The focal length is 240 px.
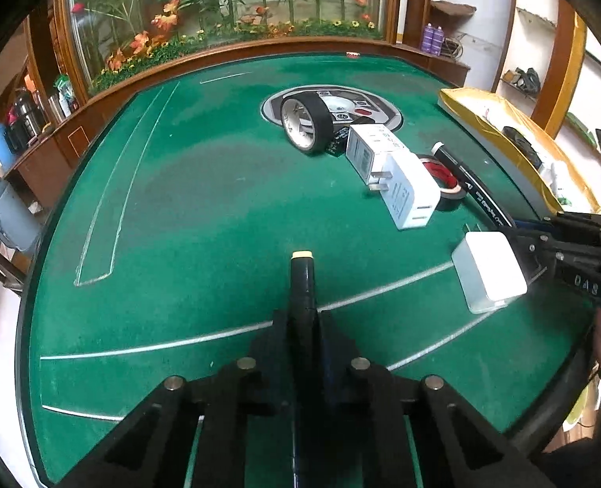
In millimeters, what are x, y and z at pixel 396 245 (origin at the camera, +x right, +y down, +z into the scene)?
(67, 1, 160)

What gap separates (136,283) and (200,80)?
49.7 cm

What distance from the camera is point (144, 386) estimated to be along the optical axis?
10.4 cm

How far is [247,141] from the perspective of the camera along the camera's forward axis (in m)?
0.239

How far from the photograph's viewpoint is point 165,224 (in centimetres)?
17.5

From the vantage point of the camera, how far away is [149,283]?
5.71 inches

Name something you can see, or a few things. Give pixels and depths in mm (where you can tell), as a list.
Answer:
- green counter (187, 206): 186 mm
- upright black tape roll (306, 122)
- yellowish cap (303, 255): 139 mm

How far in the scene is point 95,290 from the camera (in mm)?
140

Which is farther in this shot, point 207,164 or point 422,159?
point 207,164

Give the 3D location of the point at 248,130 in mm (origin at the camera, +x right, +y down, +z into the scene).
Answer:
(-59, -131, 255)

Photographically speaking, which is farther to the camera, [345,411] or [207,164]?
[207,164]

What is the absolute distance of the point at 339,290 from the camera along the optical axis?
0.142 meters

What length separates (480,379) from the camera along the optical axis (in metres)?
0.102

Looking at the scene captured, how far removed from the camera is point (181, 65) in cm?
85.2

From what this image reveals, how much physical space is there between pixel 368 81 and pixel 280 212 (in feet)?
1.248

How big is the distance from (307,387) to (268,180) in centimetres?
16.0

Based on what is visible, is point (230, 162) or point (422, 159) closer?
point (422, 159)

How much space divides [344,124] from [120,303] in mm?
284
